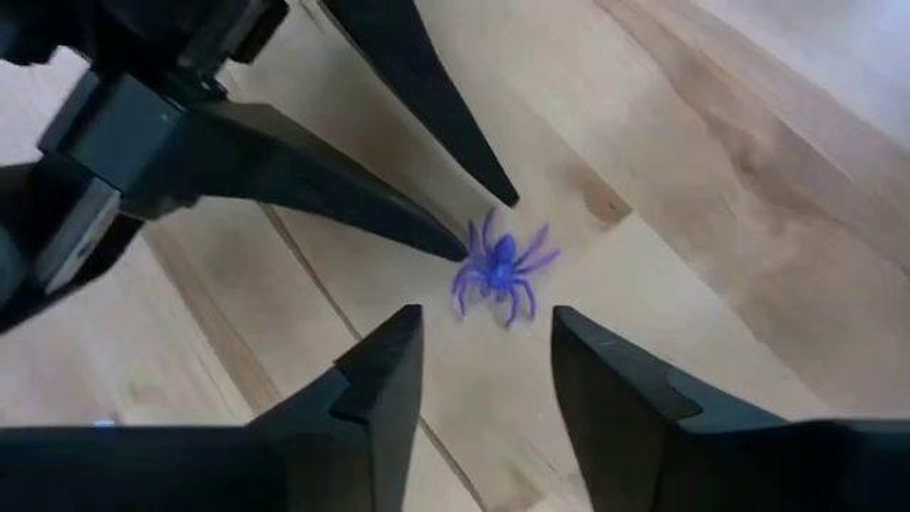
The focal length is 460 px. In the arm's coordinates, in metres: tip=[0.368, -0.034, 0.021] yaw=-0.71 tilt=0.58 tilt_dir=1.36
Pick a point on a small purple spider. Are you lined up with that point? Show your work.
Small purple spider: pixel (498, 270)
Spot straight below the gripper: (513, 328)
Error right in the image ≈ -0.004 m
Error up in the image ≈ 0.016 m
Image right, in the arm's axes = (cos(yaw), sin(yaw)) = (cos(-0.71), sin(-0.71)) = (0.758, -0.652)
Image up, in the arm's axes = (-sin(yaw), cos(yaw)) = (0.652, 0.758)
Move = error right × image right + error up × image up = -0.004 × (0.758, -0.652) + 0.016 × (0.652, 0.758) = (0.007, 0.015) m
Target = tip + move = (0.368, -0.034) + (0.007, 0.015) = (0.375, -0.019) m
Length of the move = √(0.007² + 0.015²) = 0.017 m
Lined up (within 0.02 m)? 0.017 < 0.02, so yes
